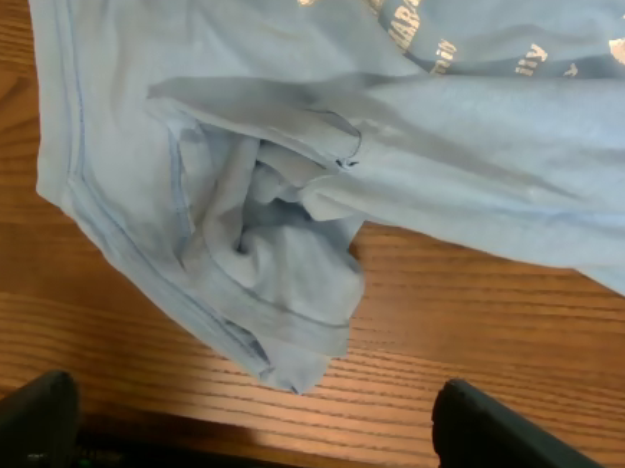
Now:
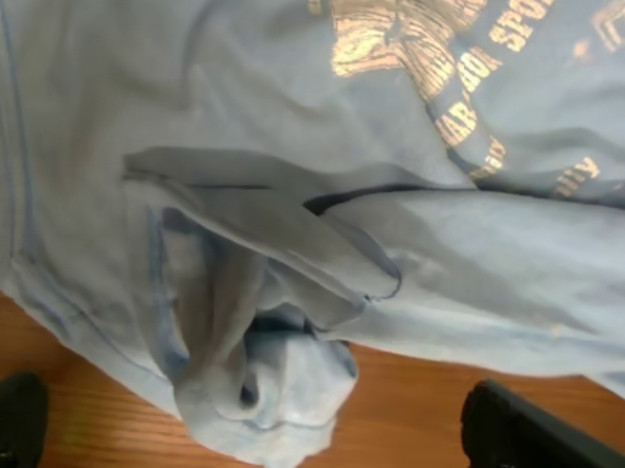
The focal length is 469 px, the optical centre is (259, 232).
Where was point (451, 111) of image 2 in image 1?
[396, 15]
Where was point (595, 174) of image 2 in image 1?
[545, 57]
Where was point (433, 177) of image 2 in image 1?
[391, 72]
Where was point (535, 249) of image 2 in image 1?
[495, 120]
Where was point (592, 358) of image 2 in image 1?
[595, 241]
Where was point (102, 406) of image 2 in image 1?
[145, 336]
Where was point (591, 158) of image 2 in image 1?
[537, 44]
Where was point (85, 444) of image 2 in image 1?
[129, 377]
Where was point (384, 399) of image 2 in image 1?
[404, 326]
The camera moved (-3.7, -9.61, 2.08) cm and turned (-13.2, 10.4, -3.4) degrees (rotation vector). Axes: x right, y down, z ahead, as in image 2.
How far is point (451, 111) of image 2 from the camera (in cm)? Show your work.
Same point in image 1: (396, 15)
Lens distortion: small
Corrected for the turn = (396, 15) rotated by (13.2, -10.4, 3.4) degrees = (337, -114)
Parallax in y = -114 - 111 = -225 px
Pixels from centre = -114 - 232 = -346 px
Depth = (focal length * move down - pixels from centre * move ahead) / parallax = (469 * (-9.61) - (-346) * 2.08) / (-225) = (-4507.09 - (-719.68)) / (-225) = -3787.41 / (-225) = 16.8 cm
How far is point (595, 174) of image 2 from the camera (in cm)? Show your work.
Same point in image 1: (545, 57)
Lens distortion: small
Corrected for the turn = (545, 57) rotated by (13.2, -10.4, 3.4) degrees = (476, -40)
Parallax in y = -40 - 174 = -214 px
Pixels from centre = -40 - 232 = -272 px
Depth = (focal length * move down - pixels from centre * move ahead) / parallax = (469 * (-9.61) - (-272) * 2.08) / (-214) = (-4507.09 - (-565.76)) / (-214) = -3941.33 / (-214) = 18.4 cm
